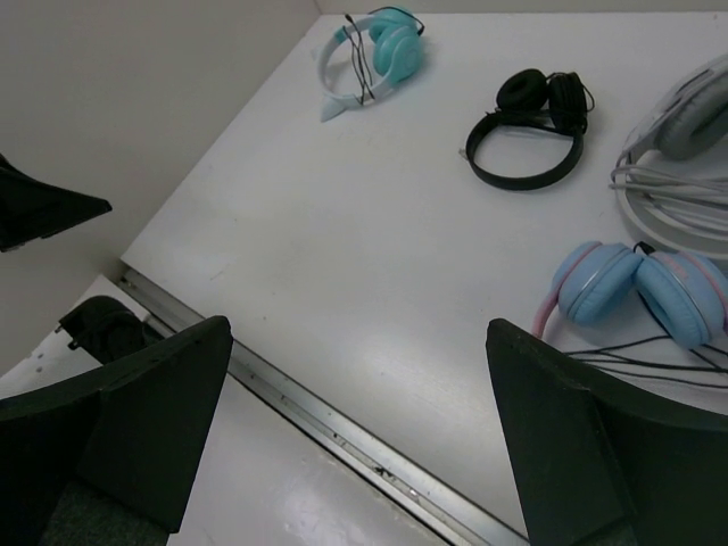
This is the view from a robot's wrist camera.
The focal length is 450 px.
**Tell me the distance from the viewpoint to pixel <382, 158>. Answer in a sentence.**
The depth is 70 cm.

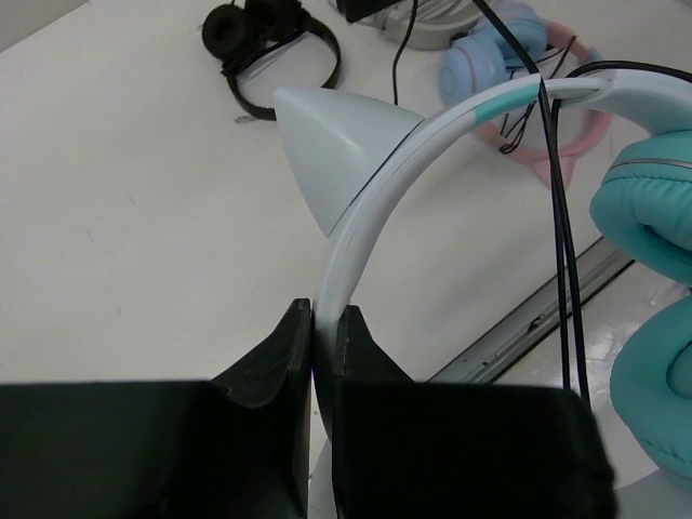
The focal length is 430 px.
**Tell me the distance from the viewpoint to pixel <76, 41>. Answer in a sentence.**
The depth is 58 cm.

